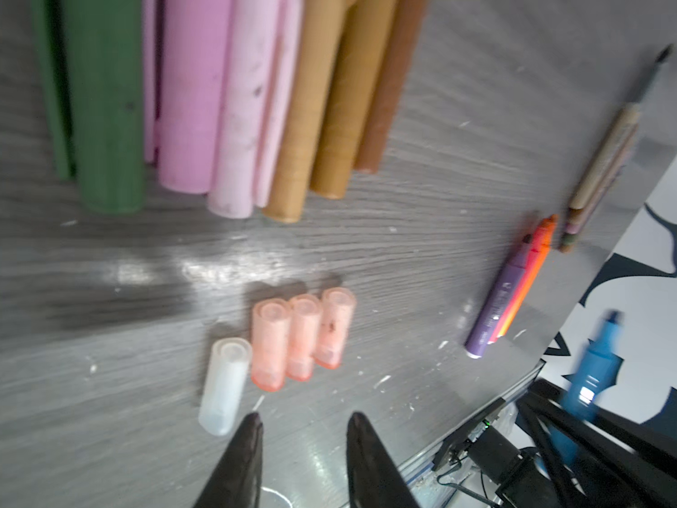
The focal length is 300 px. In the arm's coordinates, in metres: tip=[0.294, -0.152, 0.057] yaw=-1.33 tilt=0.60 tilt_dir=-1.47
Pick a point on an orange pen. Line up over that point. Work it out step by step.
Orange pen: pixel (541, 244)
Spot straight below the gripper: (250, 358)
Gap right in the picture ≈ 0.258 m
Gap up in the picture ≈ -0.028 m (measured in the arm's xy plane; from this camera angle, the point appears above the landing spot)
Picture right, in the arm's axes = (cos(yaw), sin(yaw)) = (cos(-1.33), sin(-1.33)) = (0.238, -0.971)
Picture up, in the arm's axes = (-sin(yaw), cos(yaw)) = (0.971, 0.238)
Move = gap right × picture right + gap up × picture up = 0.258 × (0.238, -0.971) + (-0.028) × (0.971, 0.238) = (0.034, -0.257) m
Goal = tip + move = (0.294, -0.152) + (0.034, -0.257) = (0.328, -0.409) m
Distance to move = √(0.034² + (-0.257)²) = 0.259 m
Lined up already (within 0.02 m)? 0.259 ≥ 0.02, so no
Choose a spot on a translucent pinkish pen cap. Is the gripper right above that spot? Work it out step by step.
Translucent pinkish pen cap: pixel (338, 299)
Spot straight below the gripper: (250, 358)
Gap right in the picture ≈ 0.045 m
Gap up in the picture ≈ 0.007 m
Picture right, in the arm's axes = (cos(yaw), sin(yaw)) = (cos(-1.33), sin(-1.33)) = (0.238, -0.971)
Picture up, in the arm's axes = (-sin(yaw), cos(yaw)) = (0.971, 0.238)
Move = gap right × picture right + gap up × picture up = 0.045 × (0.238, -0.971) + 0.007 × (0.971, 0.238) = (0.018, -0.042) m
Goal = tip + move = (0.294, -0.152) + (0.018, -0.042) = (0.312, -0.194) m
Distance to move = √(0.018² + (-0.042)²) = 0.046 m
Lined up (within 0.02 m)? 0.046 ≥ 0.02, so no
